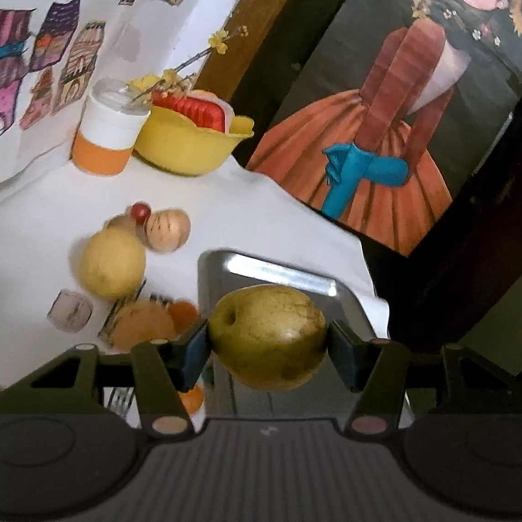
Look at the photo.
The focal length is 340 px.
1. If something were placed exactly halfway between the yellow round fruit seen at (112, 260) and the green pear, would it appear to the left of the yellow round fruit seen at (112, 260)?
No
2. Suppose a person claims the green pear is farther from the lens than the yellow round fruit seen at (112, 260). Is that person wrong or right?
Wrong
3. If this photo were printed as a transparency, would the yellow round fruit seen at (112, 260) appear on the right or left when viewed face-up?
Left
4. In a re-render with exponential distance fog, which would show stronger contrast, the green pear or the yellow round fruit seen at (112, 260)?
The green pear
